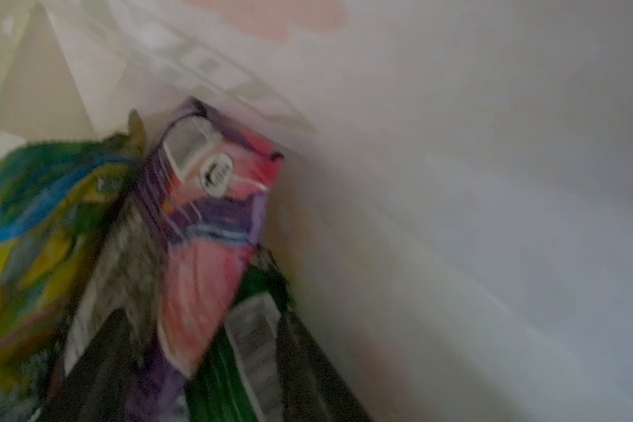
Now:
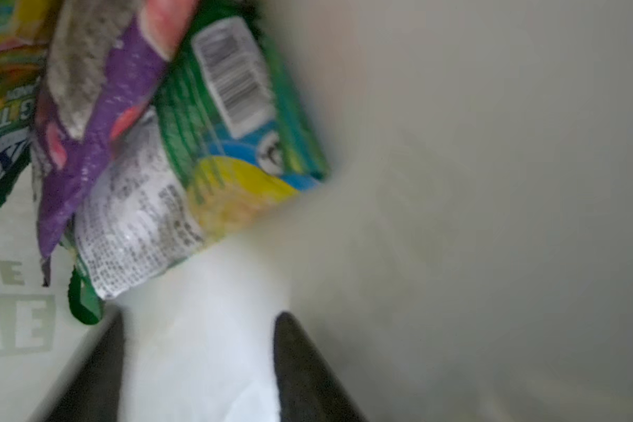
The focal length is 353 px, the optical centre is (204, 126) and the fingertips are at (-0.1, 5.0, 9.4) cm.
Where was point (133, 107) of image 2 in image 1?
out of view
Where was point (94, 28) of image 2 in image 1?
[116, 326]
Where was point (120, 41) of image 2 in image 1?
[142, 357]
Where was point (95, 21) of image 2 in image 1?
[117, 318]
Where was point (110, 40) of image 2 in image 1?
[132, 349]
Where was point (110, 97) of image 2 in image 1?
[128, 418]
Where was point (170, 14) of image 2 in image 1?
[193, 337]
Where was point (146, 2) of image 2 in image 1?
[168, 319]
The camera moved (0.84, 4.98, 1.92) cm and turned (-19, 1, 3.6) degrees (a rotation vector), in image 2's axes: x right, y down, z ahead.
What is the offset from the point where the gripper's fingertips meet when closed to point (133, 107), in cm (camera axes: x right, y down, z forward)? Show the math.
In image 1: out of view, so can't triangulate
Depth ≈ 10.9 cm
Right of the camera = (x - centre x) · depth / focal length = (133 - 204) · 10.9 / 353 = -2.2 cm
Down from the camera = (y - centre y) · depth / focal length = (107 - 126) · 10.9 / 353 = -0.6 cm
Offset = (right, down, depth) - fingertips = (-2.2, -0.6, 10.9) - (-0.1, 5.0, 9.4) = (-2.1, -5.6, 1.5) cm
Between the fingers? no
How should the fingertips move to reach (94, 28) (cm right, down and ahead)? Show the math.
In image 1: (116, 326)
Lens distortion: small, but non-square pixels can throw off triangulation
Depth ≈ 11.4 cm
Right of the camera ≈ -3.5 cm
Down from the camera ≈ -3.0 cm
Offset = (right, down, depth) - fingertips = (-3.5, -3.0, 11.4) - (-0.1, 5.0, 9.4) = (-3.4, -8.0, 2.0) cm
Between the fingers? no
